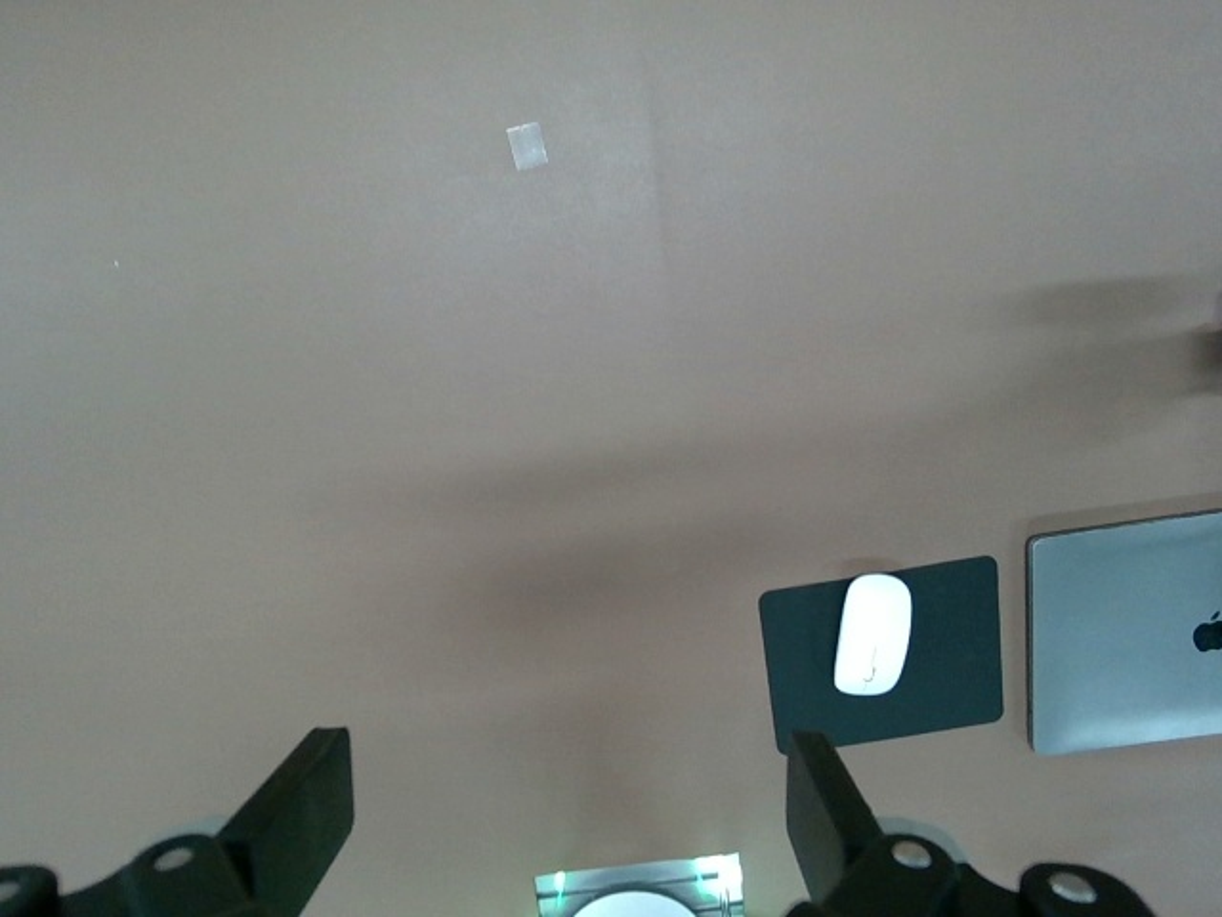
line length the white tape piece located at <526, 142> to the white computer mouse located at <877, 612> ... 0.47 m
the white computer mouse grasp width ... 0.06 m
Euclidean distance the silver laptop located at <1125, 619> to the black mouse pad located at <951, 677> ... 0.16 m
